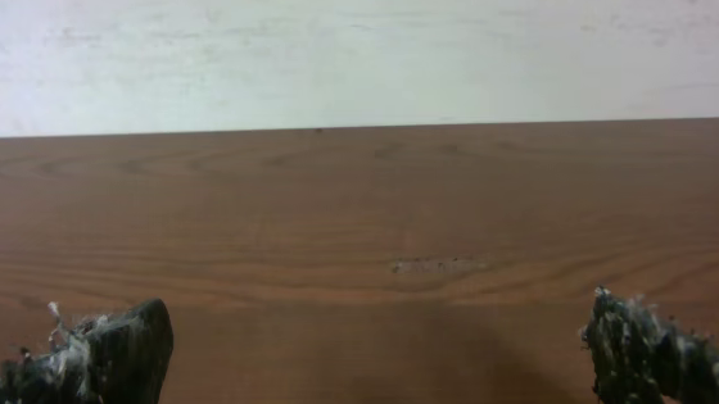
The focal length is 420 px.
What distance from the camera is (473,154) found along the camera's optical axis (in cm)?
53.0

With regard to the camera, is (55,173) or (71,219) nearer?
(71,219)

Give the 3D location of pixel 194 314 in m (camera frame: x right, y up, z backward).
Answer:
(-0.129, -0.089, -0.331)

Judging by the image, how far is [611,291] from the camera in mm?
323

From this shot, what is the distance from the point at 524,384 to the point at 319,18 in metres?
0.480

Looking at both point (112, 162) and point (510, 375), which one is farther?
point (112, 162)

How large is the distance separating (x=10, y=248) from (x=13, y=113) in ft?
1.090

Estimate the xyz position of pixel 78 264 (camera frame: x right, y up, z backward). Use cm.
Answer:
(-25.8, -5.8, -38.9)

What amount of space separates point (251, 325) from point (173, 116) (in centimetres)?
42.4

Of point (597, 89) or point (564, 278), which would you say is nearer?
point (564, 278)

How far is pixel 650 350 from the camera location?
0.243ft

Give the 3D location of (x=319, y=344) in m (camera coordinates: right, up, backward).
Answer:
(-0.029, -0.102, -0.300)

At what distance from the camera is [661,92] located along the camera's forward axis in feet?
1.871

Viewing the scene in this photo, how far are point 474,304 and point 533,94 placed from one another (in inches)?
15.00

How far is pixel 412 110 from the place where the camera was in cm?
60.2

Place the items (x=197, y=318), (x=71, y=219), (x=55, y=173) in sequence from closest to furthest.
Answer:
(x=197, y=318) → (x=71, y=219) → (x=55, y=173)

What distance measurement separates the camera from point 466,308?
31.9 centimetres

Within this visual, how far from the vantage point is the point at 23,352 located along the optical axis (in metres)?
0.310

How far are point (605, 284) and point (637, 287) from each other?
0.078 ft

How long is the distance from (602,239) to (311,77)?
41.4cm

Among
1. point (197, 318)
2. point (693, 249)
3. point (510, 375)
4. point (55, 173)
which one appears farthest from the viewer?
point (55, 173)

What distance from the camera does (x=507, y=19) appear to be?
53.1 centimetres

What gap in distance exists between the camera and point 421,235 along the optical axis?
39.9 centimetres
